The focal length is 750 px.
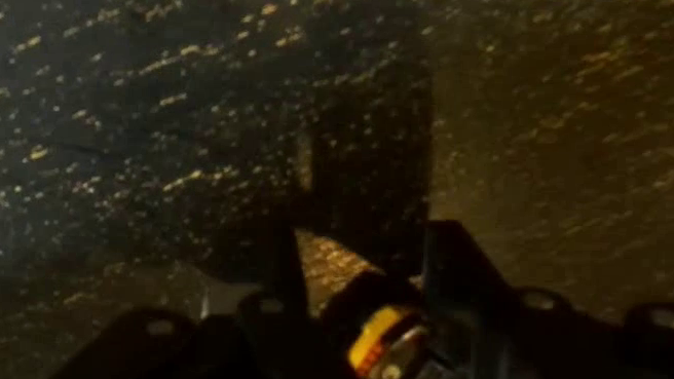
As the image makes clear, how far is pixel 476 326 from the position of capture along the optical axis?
5.69 inches

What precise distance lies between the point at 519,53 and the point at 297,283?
0.08 metres

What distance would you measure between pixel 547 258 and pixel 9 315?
0.13 meters

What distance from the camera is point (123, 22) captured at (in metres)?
0.15

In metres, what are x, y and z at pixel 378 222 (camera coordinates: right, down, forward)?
(0.009, 0.008, 0.179)

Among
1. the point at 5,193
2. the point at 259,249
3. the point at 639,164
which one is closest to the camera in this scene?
the point at 5,193

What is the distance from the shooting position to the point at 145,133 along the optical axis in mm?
155

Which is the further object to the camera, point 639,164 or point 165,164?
point 639,164

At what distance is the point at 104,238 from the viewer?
159 mm

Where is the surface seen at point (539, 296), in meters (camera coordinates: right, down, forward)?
(0.034, 0.018, 0.136)

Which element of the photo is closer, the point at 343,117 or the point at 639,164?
the point at 343,117

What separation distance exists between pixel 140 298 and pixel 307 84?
60 millimetres

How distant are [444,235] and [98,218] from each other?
0.07 meters

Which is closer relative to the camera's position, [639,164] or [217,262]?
[217,262]

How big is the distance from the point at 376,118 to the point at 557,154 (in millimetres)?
47

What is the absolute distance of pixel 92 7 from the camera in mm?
144

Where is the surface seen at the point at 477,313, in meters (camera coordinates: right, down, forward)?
(0.025, 0.023, 0.142)

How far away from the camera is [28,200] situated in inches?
5.94

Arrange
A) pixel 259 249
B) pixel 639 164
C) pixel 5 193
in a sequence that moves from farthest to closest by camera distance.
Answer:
pixel 639 164, pixel 259 249, pixel 5 193

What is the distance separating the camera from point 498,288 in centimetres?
13.9

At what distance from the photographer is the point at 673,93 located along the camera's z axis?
193 millimetres

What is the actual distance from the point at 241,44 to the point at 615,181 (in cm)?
10.0

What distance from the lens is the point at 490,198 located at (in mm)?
186
